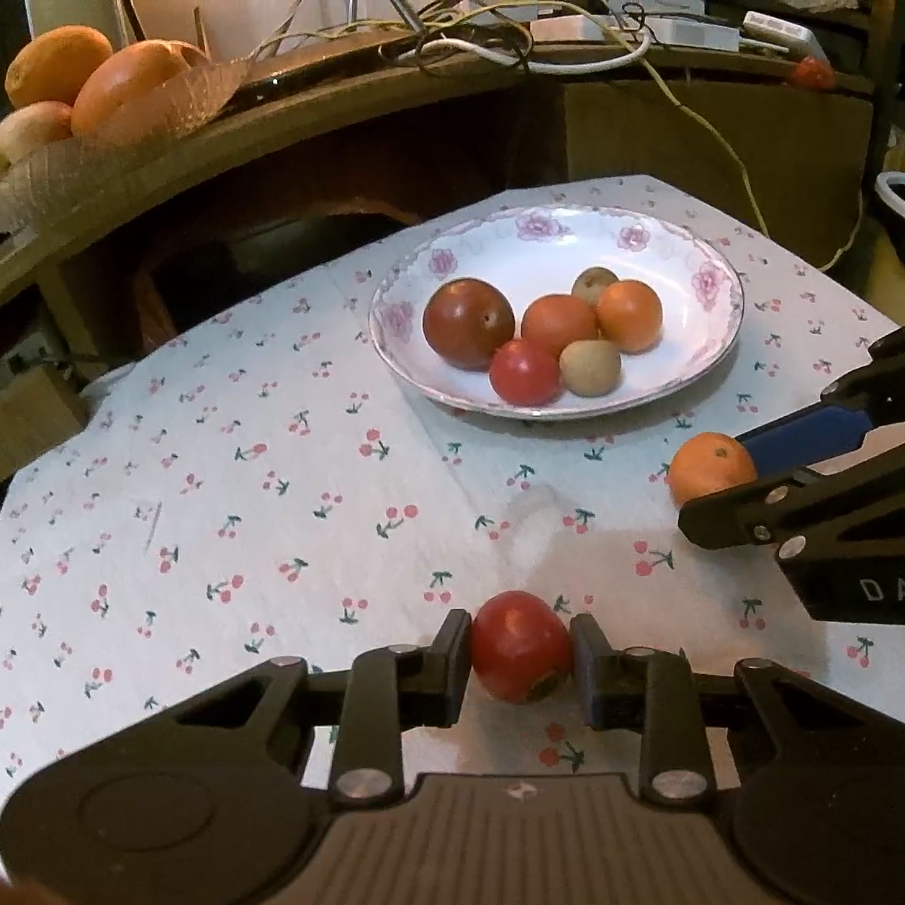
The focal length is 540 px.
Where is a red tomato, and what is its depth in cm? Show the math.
Pixel: (520, 645)
Endpoints: (490, 599), (546, 694)
Span in pixels = √((546 - 490)² + (694 - 599)²) = 110 px
Physical span ≈ 3.1 cm
Distance = focal length · physical span / span in pixels = 540 · 3.1 / 110 = 15.2 cm
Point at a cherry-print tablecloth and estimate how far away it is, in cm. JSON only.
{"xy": [265, 469], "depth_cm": 23.1}
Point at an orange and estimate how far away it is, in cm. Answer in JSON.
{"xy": [708, 465], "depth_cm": 16.6}
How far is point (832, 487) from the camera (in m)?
0.106
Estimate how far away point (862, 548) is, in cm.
8.4
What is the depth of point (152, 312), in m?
0.319
